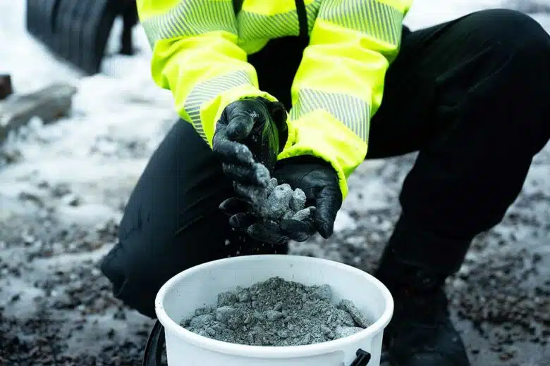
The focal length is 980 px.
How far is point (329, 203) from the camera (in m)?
1.24
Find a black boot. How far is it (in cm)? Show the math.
Pixel: (419, 317)
Edges: (388, 250), (438, 365)
Apparent size = sqrt((438 - 388)^2 + (365 - 250)^2) = 125 px
Physical size ≈ 21.5 cm
Depth = focal length * physical size / apparent size = 980 * 21.5 / 125 = 168.6 cm
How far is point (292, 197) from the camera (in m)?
1.22
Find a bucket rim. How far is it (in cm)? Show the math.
Pixel: (271, 349)
Edges: (156, 313), (391, 315)
Apparent size = sqrt((391 - 156)^2 + (315 - 313)^2) = 235 px
Physical size ≈ 26.6 cm
Depth = focal length * physical size / apparent size = 980 * 26.6 / 235 = 110.9 cm
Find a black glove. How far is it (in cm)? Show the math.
Pixel: (314, 195)
Edges: (234, 227), (337, 184)
Apparent size = sqrt((337 - 234)^2 + (227 - 184)^2) = 112 px
Physical size ≈ 14.2 cm
Depth = focal length * physical size / apparent size = 980 * 14.2 / 112 = 124.2 cm
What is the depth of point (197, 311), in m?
1.28
